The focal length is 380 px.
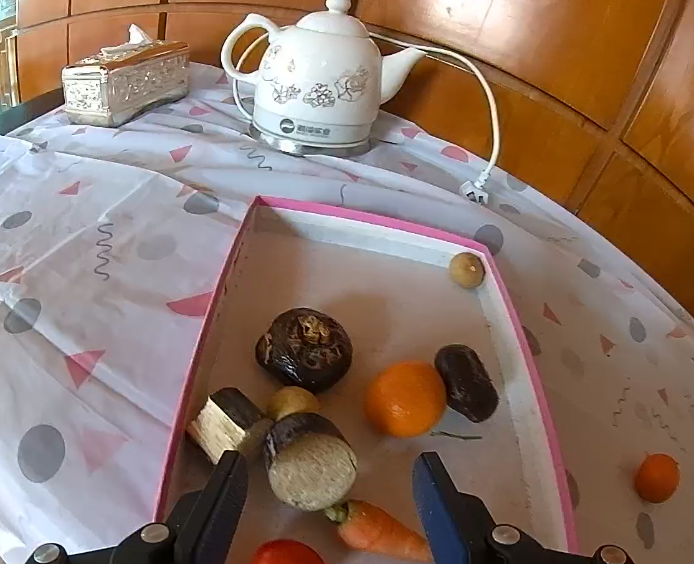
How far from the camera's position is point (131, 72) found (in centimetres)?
39.7

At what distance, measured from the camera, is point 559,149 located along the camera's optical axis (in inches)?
17.30

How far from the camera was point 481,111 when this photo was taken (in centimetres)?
46.1

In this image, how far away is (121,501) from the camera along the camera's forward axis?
126 millimetres

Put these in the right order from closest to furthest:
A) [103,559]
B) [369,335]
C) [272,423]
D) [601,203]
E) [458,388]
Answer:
1. [103,559]
2. [272,423]
3. [458,388]
4. [369,335]
5. [601,203]

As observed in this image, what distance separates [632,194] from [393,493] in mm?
507

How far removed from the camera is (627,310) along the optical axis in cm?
35.9

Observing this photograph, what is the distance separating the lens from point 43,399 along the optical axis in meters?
0.15

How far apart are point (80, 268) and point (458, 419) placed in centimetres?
26.9

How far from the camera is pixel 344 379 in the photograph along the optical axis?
0.668 ft

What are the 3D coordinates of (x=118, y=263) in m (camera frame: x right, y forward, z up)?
(-0.158, 0.235, 0.019)

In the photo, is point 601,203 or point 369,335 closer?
point 369,335

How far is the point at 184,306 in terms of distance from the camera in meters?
0.22

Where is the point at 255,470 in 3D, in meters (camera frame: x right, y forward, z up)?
(-0.041, 0.153, -0.083)

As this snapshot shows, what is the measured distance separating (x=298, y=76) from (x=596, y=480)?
447mm

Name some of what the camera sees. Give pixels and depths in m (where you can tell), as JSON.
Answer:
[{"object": "small orange", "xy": [657, 477]}, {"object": "tissue box", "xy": [125, 82], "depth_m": 0.399}, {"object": "pink-rimmed tray", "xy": [525, 364], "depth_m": 0.215}, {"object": "dark fruit", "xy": [466, 383], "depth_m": 0.183}, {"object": "patterned tablecloth", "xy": [40, 310], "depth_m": 0.188}, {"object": "white kettle", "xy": [316, 80], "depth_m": 0.366}]

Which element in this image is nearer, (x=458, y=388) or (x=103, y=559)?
(x=103, y=559)

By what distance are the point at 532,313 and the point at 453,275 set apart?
0.276ft
